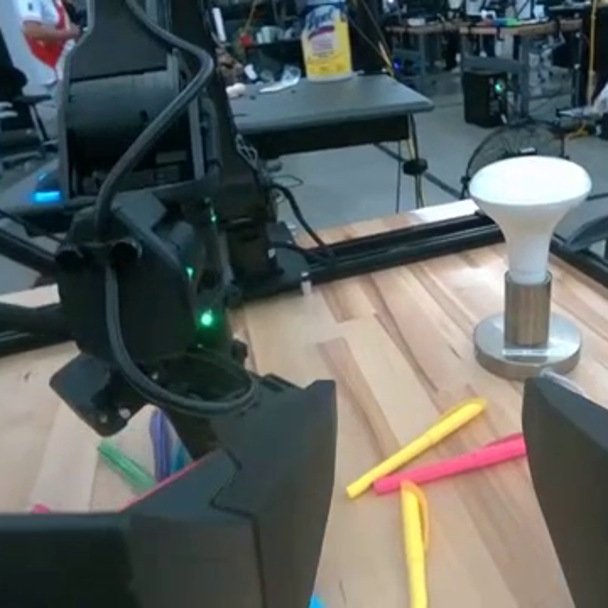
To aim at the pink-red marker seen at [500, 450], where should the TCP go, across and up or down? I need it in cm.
Adjust 7.5cm right and 18.0cm down.
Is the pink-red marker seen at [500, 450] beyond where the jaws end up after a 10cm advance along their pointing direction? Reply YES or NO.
YES
